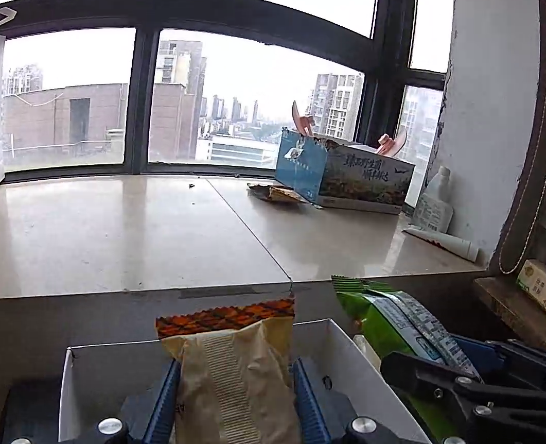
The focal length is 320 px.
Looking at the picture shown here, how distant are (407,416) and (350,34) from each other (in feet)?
3.259

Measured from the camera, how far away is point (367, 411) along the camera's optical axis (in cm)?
27.7

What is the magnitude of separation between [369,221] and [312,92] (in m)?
0.456

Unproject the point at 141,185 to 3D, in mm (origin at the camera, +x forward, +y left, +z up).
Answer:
(680, 297, 93)

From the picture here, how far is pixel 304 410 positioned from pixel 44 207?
59.6cm

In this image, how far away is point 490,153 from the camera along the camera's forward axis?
62.8 centimetres

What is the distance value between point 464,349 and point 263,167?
848 mm

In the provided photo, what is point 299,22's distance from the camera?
786mm

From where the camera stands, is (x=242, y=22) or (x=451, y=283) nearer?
(x=451, y=283)

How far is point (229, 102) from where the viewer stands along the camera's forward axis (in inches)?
33.33

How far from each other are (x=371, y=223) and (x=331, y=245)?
0.230m

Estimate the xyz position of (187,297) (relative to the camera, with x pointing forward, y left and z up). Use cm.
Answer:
(34.0, 9.6, -8.4)

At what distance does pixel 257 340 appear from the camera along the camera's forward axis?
109mm

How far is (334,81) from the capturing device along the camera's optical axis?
3.091 feet

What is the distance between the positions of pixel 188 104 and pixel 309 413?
84.8 centimetres

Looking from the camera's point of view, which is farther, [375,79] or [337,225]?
[375,79]

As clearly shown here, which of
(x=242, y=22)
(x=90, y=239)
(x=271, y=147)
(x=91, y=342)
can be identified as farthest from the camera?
(x=271, y=147)

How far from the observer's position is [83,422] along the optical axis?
21.6 centimetres

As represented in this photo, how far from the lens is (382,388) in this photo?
0.264 meters

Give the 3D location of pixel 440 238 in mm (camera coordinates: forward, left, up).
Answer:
(690, -404, -23)

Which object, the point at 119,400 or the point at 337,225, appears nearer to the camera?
the point at 119,400

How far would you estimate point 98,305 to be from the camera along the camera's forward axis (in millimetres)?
296

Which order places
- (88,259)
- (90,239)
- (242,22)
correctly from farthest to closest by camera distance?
1. (242,22)
2. (90,239)
3. (88,259)
